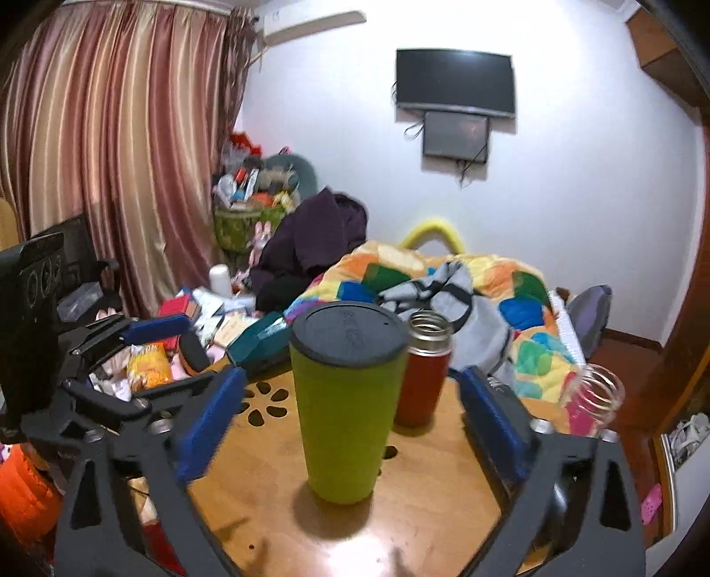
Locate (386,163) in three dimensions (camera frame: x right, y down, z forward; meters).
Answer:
(0.248, -0.860, 1.639)

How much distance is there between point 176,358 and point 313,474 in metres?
0.699

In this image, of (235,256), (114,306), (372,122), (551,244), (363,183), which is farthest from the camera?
(235,256)

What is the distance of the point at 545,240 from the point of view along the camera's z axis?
4.513 feet

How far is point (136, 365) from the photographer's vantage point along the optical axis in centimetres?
56.3

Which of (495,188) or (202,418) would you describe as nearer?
(202,418)

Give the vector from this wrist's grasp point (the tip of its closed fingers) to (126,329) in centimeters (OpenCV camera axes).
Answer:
(-16.6, -1.1, 2.4)

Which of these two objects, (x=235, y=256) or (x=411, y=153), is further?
(x=235, y=256)

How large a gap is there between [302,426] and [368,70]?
6.562 feet

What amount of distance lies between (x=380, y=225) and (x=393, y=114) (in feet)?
2.540

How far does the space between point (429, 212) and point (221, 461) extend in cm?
172.9

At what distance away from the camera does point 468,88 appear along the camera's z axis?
114.7 centimetres

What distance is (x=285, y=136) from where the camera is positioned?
6.015 ft

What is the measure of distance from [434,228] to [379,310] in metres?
1.670

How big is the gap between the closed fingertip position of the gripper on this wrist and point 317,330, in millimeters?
27

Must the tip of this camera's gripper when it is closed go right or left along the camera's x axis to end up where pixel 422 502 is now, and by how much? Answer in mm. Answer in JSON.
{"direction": "right", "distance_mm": 68}

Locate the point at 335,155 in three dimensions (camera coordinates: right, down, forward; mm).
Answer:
(-95, -979, 1757)

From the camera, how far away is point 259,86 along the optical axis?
1.708 metres

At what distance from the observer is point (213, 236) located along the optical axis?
6.022 feet

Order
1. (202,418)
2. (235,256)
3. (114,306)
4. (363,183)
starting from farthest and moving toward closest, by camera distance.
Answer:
(235,256)
(363,183)
(114,306)
(202,418)

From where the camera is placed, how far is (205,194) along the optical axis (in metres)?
1.733

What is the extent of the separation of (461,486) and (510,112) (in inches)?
68.25

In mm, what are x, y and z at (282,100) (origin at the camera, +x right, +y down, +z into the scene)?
(-516, -1517, 1702)

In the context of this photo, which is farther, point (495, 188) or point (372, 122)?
point (372, 122)

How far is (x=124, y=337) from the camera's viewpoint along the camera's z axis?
0.489 ft

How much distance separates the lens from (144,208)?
1307mm

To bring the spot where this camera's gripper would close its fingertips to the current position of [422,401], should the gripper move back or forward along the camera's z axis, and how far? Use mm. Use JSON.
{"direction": "forward", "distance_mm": 139}
